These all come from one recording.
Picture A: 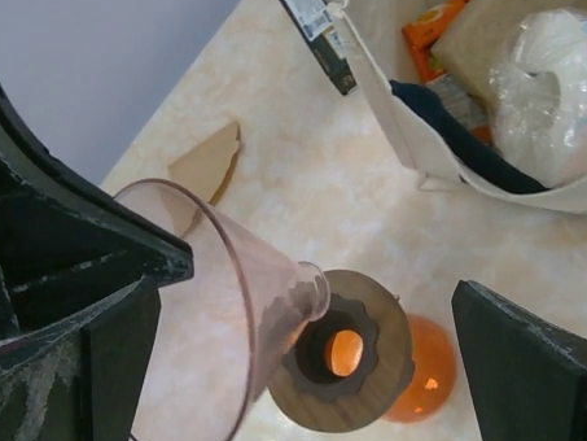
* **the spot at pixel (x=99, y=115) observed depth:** 765mm.
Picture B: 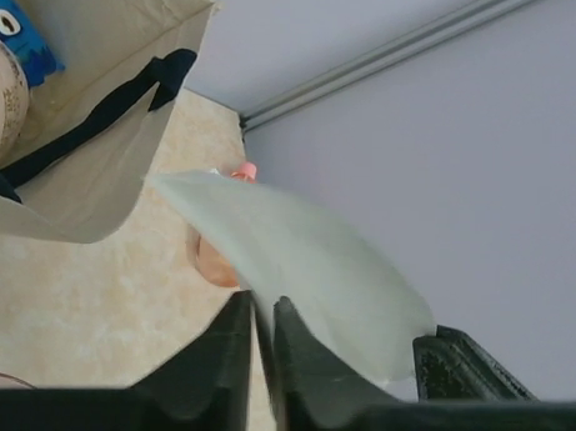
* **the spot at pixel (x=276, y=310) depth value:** 126mm.
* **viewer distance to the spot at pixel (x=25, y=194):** 318mm.
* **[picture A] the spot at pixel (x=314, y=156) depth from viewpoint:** 563mm.
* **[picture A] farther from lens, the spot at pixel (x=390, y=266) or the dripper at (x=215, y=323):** The spot at pixel (x=390, y=266).
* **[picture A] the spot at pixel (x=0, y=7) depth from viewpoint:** 624mm.
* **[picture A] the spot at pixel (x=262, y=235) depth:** 560mm.
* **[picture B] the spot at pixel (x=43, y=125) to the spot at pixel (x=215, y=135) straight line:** 366mm.
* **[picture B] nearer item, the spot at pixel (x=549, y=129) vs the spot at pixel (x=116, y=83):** The spot at pixel (x=116, y=83).
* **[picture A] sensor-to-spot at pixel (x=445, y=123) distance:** 243mm.
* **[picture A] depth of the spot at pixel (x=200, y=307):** 264mm.
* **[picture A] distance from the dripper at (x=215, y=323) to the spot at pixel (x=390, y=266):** 242mm.
